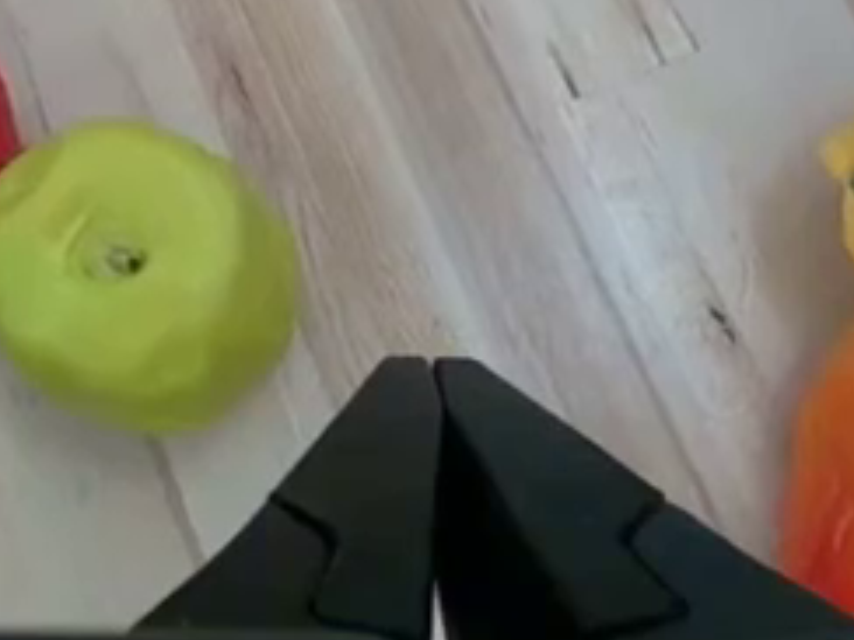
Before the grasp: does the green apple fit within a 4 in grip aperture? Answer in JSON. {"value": true}
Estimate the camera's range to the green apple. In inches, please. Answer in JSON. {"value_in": 9.4}
